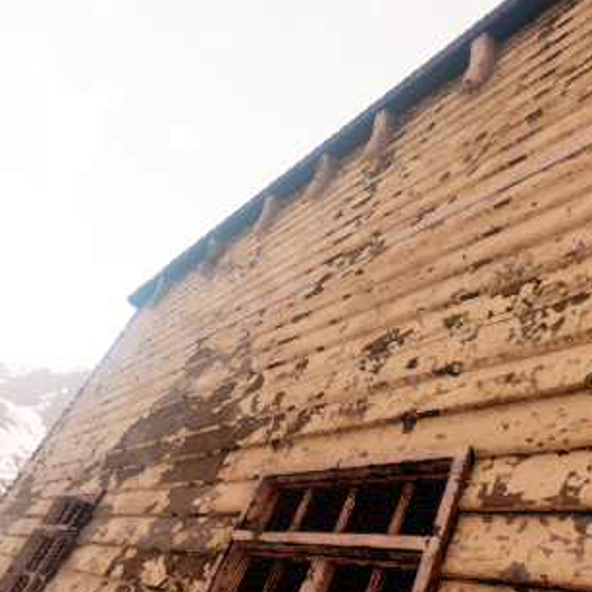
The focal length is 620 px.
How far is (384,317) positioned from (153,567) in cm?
194

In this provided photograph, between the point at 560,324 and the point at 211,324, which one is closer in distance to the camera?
the point at 560,324

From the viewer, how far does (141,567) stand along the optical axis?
3.65 metres

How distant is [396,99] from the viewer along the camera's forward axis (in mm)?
5581

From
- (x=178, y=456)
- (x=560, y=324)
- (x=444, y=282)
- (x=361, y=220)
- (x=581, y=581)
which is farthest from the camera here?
(x=361, y=220)

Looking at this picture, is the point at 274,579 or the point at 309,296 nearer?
the point at 274,579

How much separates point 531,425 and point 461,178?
216 cm

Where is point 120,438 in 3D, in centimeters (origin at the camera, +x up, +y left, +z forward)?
(-137, 164, 601)

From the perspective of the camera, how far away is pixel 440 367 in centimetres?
256

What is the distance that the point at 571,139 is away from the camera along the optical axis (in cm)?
298

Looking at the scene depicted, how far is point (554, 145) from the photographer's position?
3101 millimetres

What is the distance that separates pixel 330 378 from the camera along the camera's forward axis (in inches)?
130

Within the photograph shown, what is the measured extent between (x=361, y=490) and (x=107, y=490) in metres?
3.30

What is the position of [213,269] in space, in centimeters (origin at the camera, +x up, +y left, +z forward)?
(33, 103, 809)

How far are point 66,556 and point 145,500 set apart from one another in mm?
1111

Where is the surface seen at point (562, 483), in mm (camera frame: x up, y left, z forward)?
(-543, -774, 1698)

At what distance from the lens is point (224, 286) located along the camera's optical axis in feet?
22.7

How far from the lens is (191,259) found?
30.1 ft

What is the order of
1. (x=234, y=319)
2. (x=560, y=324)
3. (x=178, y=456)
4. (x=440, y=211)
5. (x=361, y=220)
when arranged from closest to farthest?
(x=560, y=324)
(x=440, y=211)
(x=178, y=456)
(x=361, y=220)
(x=234, y=319)

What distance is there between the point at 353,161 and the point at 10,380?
4795 cm

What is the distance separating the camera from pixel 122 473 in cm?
526

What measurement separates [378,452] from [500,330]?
706 mm

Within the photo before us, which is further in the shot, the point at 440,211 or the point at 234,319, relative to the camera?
the point at 234,319
